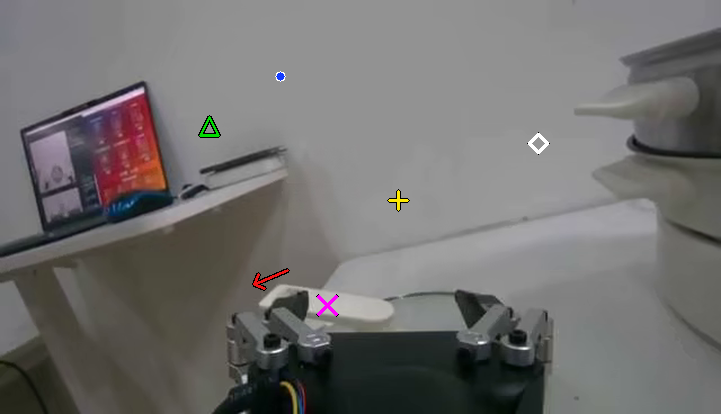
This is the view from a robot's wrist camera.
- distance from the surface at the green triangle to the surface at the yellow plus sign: 0.409 metres
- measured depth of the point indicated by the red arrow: 0.808 metres
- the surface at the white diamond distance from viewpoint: 0.624 metres
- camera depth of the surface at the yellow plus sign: 0.698 metres
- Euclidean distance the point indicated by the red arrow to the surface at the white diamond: 0.629 metres
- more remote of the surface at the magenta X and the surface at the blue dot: The surface at the blue dot
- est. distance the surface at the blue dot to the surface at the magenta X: 0.489 metres
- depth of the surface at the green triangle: 0.745 metres
